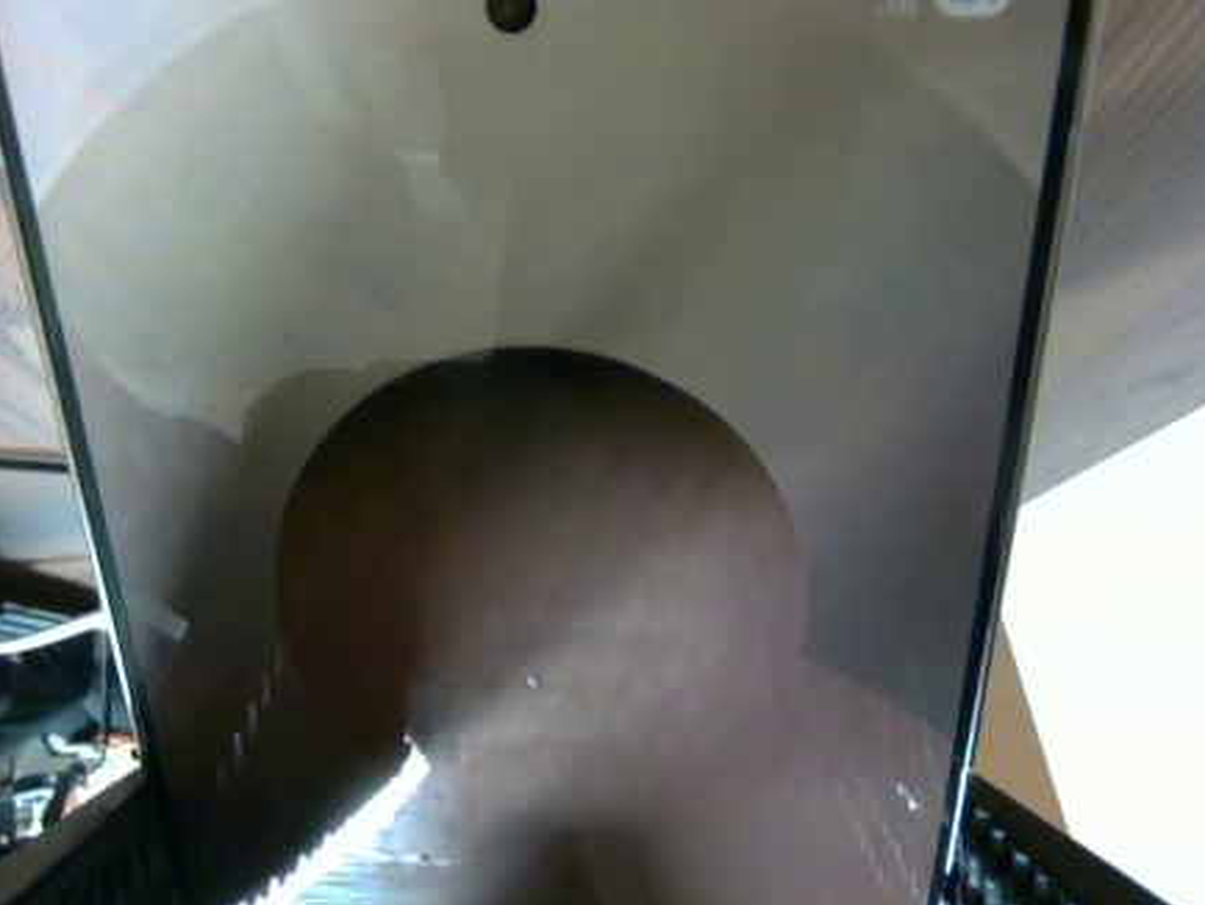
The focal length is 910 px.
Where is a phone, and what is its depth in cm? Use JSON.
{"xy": [537, 287], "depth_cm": 8.4}
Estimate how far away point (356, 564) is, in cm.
8.8
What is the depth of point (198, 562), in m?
0.086
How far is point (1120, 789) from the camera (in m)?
0.779
